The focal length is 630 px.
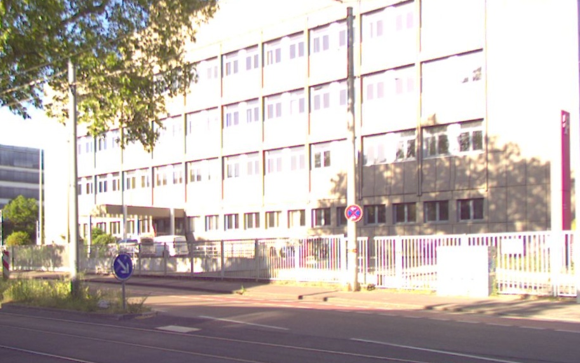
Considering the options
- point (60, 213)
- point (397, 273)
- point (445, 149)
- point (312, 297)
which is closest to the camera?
point (312, 297)

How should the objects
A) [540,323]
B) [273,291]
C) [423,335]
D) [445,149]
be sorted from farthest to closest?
[445,149], [273,291], [540,323], [423,335]

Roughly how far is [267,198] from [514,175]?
779 inches

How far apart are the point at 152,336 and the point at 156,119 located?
14346mm

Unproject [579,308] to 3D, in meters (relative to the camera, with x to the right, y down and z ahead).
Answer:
(7.31, 3.23, 17.52)

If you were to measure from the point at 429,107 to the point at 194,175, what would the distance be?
76.4 ft

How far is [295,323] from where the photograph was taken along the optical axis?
43.8 ft

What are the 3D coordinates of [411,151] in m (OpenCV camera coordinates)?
(10.29, -2.42, 58.43)

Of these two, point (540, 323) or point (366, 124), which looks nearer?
point (540, 323)

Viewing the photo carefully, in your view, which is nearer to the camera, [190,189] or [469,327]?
[469,327]

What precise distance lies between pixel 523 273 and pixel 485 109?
72.9 ft

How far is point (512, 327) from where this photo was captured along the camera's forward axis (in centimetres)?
1355

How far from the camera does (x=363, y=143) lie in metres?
51.3

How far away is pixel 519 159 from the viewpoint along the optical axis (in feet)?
147

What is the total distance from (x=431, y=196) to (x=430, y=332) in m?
36.3

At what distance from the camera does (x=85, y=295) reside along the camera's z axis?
1525 centimetres

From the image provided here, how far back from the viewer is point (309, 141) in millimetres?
53684

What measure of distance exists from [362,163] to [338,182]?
2.42 metres

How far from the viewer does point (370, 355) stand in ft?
31.0

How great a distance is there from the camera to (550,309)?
17434 mm

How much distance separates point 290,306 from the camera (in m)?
18.6

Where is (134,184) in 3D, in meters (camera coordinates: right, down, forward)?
(-17.05, 0.20, 68.19)

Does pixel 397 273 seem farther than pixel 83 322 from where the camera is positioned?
Yes
